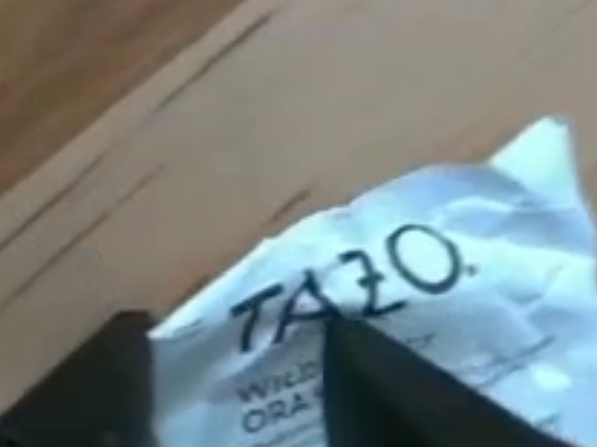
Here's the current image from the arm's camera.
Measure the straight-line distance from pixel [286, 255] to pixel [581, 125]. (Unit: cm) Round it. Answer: 4 cm.
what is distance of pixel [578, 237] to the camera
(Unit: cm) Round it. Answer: 12 cm.
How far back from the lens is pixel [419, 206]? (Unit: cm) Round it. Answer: 11 cm.
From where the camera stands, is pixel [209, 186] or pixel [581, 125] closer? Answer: Pixel [209, 186].
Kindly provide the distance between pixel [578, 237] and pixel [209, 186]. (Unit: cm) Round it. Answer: 5 cm.
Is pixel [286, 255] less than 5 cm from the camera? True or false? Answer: False.
